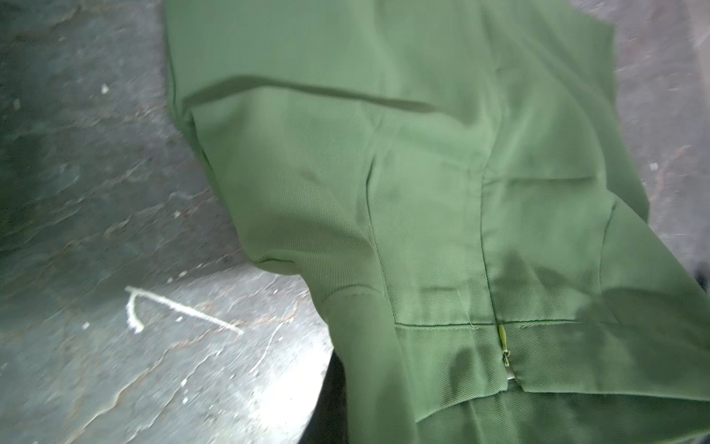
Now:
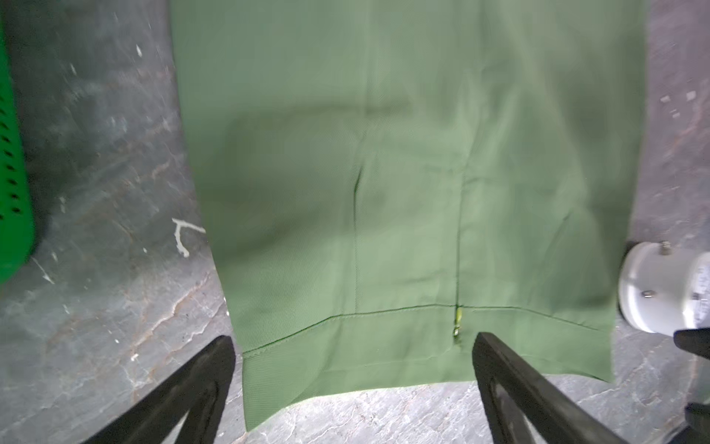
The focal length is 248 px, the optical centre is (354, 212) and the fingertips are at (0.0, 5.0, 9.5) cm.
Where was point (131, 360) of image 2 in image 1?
out of view
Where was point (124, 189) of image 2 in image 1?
[67, 250]
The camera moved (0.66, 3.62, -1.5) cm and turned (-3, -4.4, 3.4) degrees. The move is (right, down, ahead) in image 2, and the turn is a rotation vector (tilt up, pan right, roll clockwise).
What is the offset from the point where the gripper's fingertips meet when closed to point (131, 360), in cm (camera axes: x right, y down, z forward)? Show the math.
Match in image 1: out of view, so can't triangulate
Depth ≈ 16.3 cm
Right of the camera ≈ -14.6 cm
Down from the camera ≈ 9.1 cm
Offset = (right, down, depth) - fingertips = (-14.6, 9.1, 16.3) - (0.0, 5.0, 9.5) = (-14.6, 4.1, 6.8) cm
Between the fingers? no
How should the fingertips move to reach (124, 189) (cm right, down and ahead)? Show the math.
Match in image 1: (67, 250)
Lens distortion: small
Without the rotation = (67, 250) rotated by (3, 4.4, -3.4) degrees = (112, 249)
Shift in y = 249 - 189 = 60 px
Pixels from centre = 249 - 212 = 37 px
Depth = (focal length × move down - pixels from centre × move ahead) / shift = (248 × 3.62 - 37 × (-1.5)) / 60 = (897.76 - (-55.5)) / 60 = 953.26 / 60 = 15.9 cm
Right of the camera = (x - centre x) × depth / focal length = (124 - 354) × 15.9 / 248 = -14.7 cm
Down from the camera = (y - centre y) × depth / focal length = (189 - 212) × 15.9 / 248 = -1.5 cm
Offset = (right, down, depth) - fingertips = (-14.7, -1.5, 15.9) - (0.0, 5.0, 9.5) = (-14.7, -6.5, 6.4) cm
Between the fingers? no
